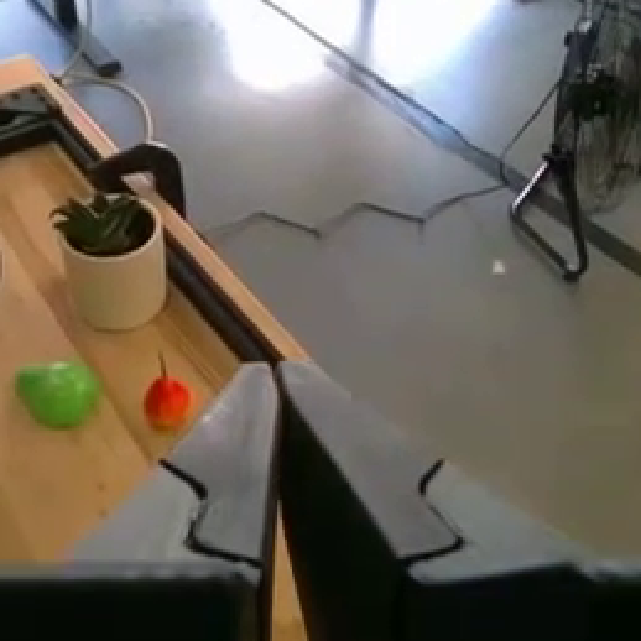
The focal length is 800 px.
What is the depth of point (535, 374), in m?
1.65
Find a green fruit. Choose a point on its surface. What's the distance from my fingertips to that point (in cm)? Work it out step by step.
Where the fingertips would meet: pixel (286, 389), depth ~ 10.9 cm
Green fruit: pixel (58, 387), depth ~ 54.5 cm
Ahead = object depth - fingertip depth = 54.5 - 10.9 = 43.6 cm
Right of the fingertips ~ -11.2 cm
Down from the fingertips ~ 7.3 cm
Total distance = sqrt(ahead**2 + right**2 + down**2) = sqrt(43.6**2 + (-11.2)**2 + 7.3**2) = 45.6 cm
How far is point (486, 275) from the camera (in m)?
1.87
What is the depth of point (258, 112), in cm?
242.9
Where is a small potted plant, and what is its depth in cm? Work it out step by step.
Position in the image: (107, 226)
Edges: (99, 193), (132, 328)
Span in pixels = sqrt((132 - 99)**2 + (328 - 193)**2) = 139 px
Real span ~ 10.4 cm
Distance = focal length * real span / span in pixels = 800 * 10.4 / 139 = 59.9 cm
